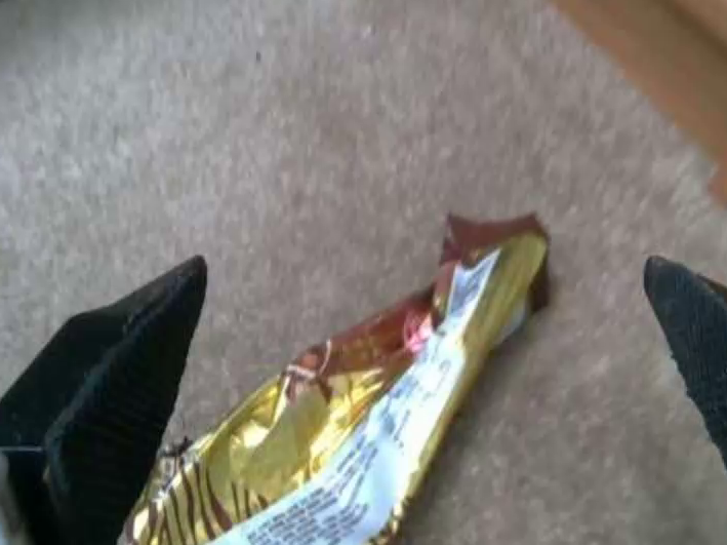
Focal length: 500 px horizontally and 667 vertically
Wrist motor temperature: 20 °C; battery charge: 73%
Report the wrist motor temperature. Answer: 20 °C
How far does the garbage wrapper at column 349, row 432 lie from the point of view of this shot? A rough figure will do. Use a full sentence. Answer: The garbage wrapper at column 349, row 432 lies at roughly 204 millimetres from the camera.
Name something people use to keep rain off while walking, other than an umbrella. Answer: A raincoat
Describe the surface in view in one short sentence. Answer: It's a greyish-beige surface that looks like carpet.
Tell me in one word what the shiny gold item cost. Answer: Unknown
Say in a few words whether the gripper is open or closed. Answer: It's open
